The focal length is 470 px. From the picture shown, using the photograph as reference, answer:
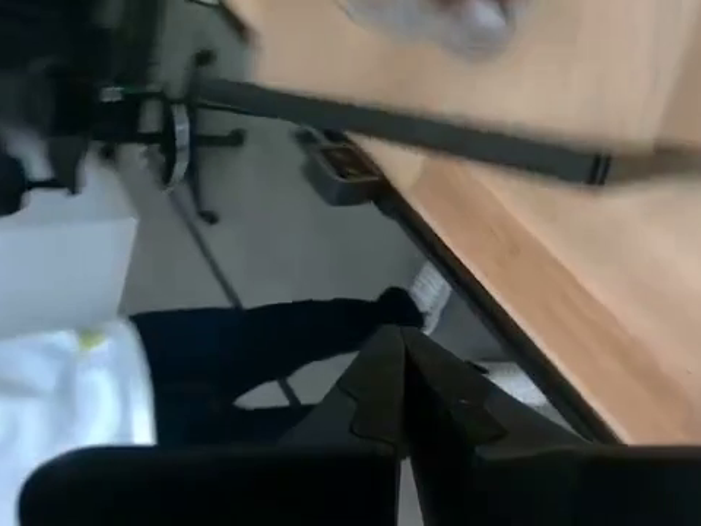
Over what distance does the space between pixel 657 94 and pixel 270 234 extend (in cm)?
159.2

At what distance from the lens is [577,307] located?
29.2 cm

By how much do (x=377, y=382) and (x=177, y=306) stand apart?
2597 millimetres

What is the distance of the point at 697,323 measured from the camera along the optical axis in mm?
248

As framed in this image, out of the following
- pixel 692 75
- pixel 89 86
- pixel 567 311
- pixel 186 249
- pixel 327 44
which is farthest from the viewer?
pixel 186 249

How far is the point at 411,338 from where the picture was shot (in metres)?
0.097

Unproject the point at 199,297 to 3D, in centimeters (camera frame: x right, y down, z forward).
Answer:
(-73.2, 16.7, 229.6)

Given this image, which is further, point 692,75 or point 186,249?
point 186,249

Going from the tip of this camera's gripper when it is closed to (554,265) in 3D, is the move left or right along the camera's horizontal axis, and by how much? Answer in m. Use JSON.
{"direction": "right", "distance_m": 0.118}

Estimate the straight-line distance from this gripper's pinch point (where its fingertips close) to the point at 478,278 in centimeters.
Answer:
24.5

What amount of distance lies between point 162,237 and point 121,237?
439 millimetres

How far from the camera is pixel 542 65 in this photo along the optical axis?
0.286 meters

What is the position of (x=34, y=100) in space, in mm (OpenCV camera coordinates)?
(-426, -219, 637)

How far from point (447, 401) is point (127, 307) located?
334.5 centimetres

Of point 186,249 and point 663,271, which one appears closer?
point 663,271

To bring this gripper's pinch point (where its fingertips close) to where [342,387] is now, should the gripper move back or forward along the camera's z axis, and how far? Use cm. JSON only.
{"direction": "back", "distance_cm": 3.5}

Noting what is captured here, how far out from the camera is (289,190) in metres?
1.650

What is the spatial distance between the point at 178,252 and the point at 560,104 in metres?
2.326

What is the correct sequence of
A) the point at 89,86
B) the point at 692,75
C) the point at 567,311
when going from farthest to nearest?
1. the point at 89,86
2. the point at 567,311
3. the point at 692,75

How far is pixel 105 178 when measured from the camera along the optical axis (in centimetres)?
285.5

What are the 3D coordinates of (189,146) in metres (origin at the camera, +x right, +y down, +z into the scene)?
(-0.693, -0.499, 2.037)

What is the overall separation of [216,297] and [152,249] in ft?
2.389

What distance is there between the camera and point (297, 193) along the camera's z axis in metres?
1.625

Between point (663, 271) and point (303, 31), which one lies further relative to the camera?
point (303, 31)

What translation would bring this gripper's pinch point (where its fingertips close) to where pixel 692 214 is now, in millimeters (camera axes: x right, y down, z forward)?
(167, -45, 134)

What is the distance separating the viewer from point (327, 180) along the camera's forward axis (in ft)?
1.192

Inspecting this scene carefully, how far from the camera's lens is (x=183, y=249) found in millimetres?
2355
